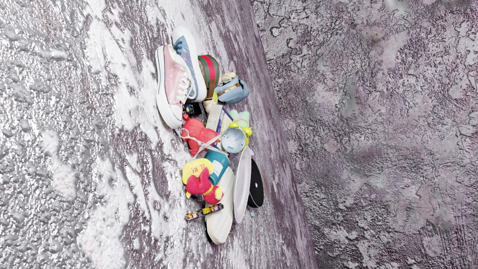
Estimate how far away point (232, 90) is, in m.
1.305
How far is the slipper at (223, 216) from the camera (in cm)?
102.2
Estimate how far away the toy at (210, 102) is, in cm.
118.0
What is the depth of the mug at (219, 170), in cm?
99.0
